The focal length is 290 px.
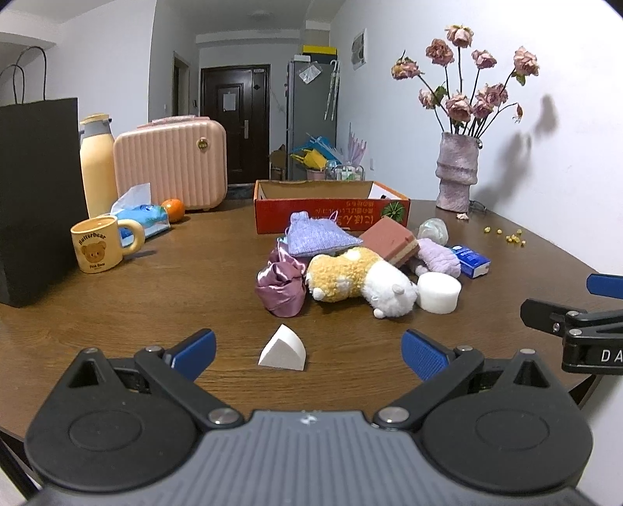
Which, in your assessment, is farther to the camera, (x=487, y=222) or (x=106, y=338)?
(x=487, y=222)

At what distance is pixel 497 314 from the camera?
1.080ft

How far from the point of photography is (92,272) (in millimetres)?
395

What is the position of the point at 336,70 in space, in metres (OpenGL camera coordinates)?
(0.295, 2.095, -2.725)

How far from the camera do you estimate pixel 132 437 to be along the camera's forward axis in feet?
0.145

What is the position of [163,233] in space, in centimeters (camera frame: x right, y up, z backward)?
(-31.4, 5.7, -56.9)

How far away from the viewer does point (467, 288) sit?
39.1 centimetres

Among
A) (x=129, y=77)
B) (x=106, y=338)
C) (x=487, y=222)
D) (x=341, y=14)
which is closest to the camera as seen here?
(x=106, y=338)

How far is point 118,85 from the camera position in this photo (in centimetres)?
202.6

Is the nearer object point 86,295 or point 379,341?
point 379,341

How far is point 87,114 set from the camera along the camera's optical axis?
6.745ft

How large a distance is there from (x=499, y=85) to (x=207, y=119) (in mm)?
810

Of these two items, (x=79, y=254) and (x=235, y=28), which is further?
(x=235, y=28)

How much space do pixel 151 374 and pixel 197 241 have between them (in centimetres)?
49.1

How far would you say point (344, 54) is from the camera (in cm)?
244.9

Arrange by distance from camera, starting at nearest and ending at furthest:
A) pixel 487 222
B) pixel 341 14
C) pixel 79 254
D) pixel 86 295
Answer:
pixel 86 295 < pixel 79 254 < pixel 487 222 < pixel 341 14

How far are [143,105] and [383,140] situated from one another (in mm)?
2250

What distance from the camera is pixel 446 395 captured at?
6.6 centimetres

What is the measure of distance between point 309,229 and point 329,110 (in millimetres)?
3035

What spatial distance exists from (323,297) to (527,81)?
91.7 centimetres

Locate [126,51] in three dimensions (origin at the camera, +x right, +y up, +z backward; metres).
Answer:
(-1.811, 2.063, -1.882)

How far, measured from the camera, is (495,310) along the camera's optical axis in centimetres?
33.7

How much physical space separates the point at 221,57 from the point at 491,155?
4.654 metres
